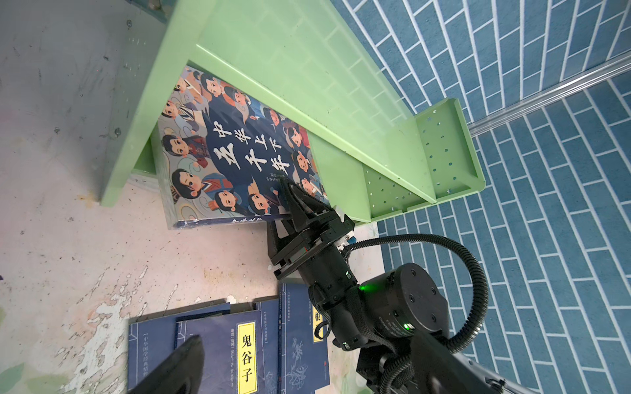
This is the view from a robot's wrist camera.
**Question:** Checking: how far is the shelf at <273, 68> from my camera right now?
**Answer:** Its depth is about 15.5 cm.

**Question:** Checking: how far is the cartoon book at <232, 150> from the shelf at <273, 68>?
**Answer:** Close to 12.3 cm.

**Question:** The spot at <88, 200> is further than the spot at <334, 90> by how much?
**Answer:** Estimated 5.6 cm.

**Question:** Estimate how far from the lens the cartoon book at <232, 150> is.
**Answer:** Depth: 25.7 cm.

